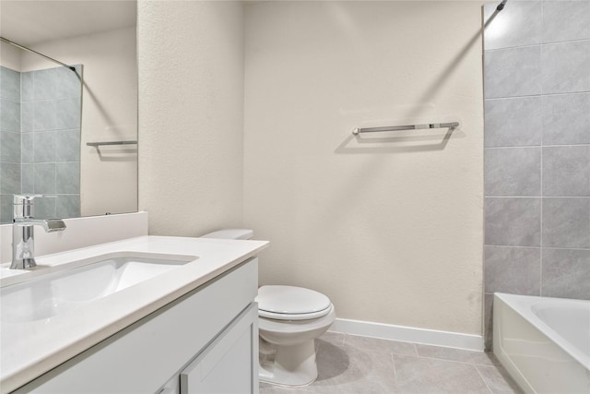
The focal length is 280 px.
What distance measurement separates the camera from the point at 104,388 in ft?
1.40

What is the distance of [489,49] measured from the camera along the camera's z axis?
1.68 metres

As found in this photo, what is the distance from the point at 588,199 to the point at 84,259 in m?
2.34

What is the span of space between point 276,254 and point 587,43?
2.21 metres

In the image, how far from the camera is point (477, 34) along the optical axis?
1.71 m

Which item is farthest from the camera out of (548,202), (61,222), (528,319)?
(548,202)

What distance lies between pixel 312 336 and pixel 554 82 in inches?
75.6

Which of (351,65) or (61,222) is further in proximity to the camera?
(351,65)

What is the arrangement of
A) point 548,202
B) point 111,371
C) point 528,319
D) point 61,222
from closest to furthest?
1. point 111,371
2. point 61,222
3. point 528,319
4. point 548,202

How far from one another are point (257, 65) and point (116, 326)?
2011mm

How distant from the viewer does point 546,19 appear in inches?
63.3

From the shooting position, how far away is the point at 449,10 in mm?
1736

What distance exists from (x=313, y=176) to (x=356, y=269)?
0.69 metres

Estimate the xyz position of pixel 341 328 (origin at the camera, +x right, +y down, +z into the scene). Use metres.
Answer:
(0.32, 0.89, 1.92)

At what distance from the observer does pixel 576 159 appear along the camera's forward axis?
157 centimetres

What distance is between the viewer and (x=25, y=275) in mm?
660

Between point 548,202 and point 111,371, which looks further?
point 548,202

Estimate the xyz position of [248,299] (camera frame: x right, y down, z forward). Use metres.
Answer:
(-0.15, 0.33, 0.93)

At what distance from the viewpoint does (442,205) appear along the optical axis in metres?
1.77

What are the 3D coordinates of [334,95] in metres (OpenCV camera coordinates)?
(0.27, -0.69, 1.93)

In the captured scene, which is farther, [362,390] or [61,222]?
[362,390]

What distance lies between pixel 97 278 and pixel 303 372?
1.11 meters

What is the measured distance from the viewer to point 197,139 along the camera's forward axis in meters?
1.54
